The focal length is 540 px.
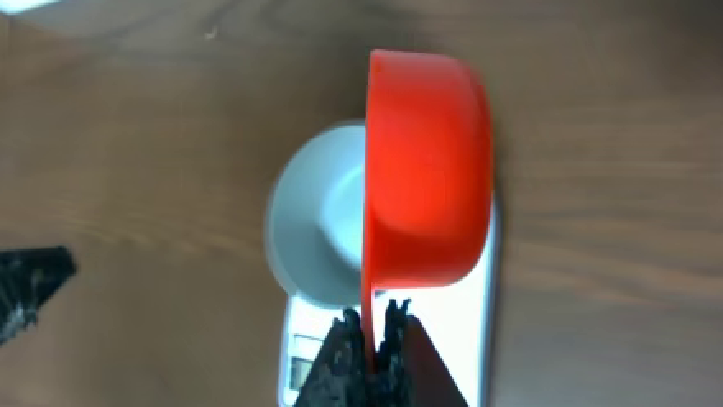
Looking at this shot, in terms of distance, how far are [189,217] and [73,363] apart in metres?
0.215

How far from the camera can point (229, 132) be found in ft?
1.742

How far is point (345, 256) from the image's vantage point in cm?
38.8

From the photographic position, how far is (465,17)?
418 mm

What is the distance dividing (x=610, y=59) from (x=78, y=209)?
23.31 inches

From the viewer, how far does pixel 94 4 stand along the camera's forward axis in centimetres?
72.4

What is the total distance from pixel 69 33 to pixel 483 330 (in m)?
0.711

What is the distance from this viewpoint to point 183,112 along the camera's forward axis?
57.5cm

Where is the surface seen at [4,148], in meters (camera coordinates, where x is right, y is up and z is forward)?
(-0.522, 0.081, 0.767)

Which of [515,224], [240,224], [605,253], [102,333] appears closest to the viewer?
[605,253]

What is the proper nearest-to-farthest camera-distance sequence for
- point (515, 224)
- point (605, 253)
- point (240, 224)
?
1. point (605, 253)
2. point (515, 224)
3. point (240, 224)

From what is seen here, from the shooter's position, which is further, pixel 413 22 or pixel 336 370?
pixel 413 22

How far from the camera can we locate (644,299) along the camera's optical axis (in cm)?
31.9

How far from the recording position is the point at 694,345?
30.3 cm

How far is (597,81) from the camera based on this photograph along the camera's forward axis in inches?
14.04

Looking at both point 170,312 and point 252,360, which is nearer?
point 252,360

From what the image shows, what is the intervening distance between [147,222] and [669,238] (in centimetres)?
48.0

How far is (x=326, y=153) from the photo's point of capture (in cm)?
37.0

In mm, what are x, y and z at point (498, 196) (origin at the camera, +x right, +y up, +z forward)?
(97, 6, 378)

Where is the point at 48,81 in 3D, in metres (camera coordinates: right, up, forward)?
(-0.447, 0.175, 0.744)

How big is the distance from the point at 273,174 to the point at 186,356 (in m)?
0.186

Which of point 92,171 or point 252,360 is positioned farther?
point 92,171

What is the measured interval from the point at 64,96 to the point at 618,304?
709mm
